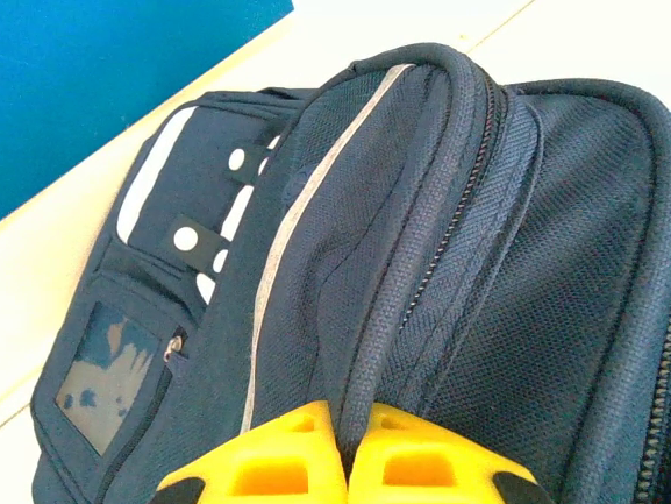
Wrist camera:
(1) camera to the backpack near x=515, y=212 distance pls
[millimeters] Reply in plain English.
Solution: From the viewpoint of this photo, the backpack near x=515, y=212 is 97 millimeters away.
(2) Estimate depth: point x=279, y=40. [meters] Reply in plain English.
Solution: The camera sees point x=279, y=40 at a depth of 0.389 meters.
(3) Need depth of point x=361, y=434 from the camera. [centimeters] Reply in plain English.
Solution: The camera sees point x=361, y=434 at a depth of 7.5 centimeters.
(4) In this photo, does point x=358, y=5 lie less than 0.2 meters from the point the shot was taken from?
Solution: no
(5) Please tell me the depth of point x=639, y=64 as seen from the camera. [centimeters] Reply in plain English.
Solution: In this image, the depth of point x=639, y=64 is roughly 43.7 centimeters.
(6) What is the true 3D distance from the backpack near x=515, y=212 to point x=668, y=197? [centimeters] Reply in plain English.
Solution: The real-world distance between the backpack near x=515, y=212 and point x=668, y=197 is approximately 2.9 centimeters.
